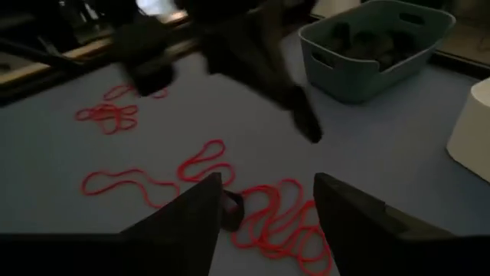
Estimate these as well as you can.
(1) sideways and vertical correction to aim the gripper at the teal basket at column 349, row 77? Measure in millimeters.
Solution: right by 127; up by 15
(2) With 400 millimetres more along my pointing direction, would I still be short of the teal basket at column 349, row 77?
Solution: No.
